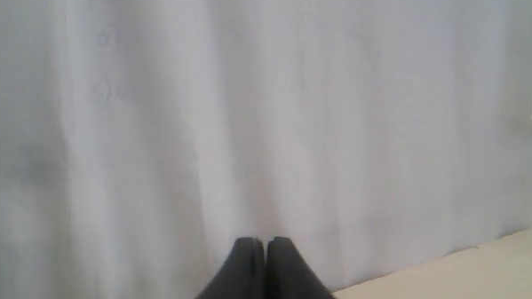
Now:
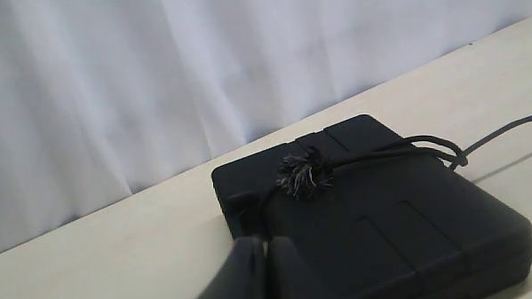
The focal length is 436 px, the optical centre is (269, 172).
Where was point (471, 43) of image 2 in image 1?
[476, 246]
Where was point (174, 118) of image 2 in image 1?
[186, 285]
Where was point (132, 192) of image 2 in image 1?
out of view
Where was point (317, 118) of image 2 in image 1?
out of view
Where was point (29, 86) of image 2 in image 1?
[59, 244]
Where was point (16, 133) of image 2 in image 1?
[32, 286]
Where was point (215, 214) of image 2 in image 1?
out of view
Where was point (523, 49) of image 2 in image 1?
[526, 264]
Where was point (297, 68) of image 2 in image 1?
[311, 250]
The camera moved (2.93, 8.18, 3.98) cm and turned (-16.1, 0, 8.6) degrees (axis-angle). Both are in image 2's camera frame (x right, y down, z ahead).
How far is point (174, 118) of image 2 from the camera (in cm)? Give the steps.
Same point in image 1: (186, 285)
Lens distortion: small
With the camera's turn undone = (186, 285) rotated by (16.1, 0, -8.6) degrees = (197, 171)
Shift in y = 171 - 118 = 53 px
Pixels from centre = 171 - 172 = -1 px
Depth = (focal length · move down - pixels from centre · move ahead) / shift = (436 · 8.18 - (-1) · 3.98) / 53 = (3566.48 - (-3.98)) / 53 = 3570.46 / 53 = 67.4 cm
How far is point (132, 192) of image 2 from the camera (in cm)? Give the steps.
Same point in image 1: out of view, so can't triangulate
Estimated depth ≈ 69.2 cm
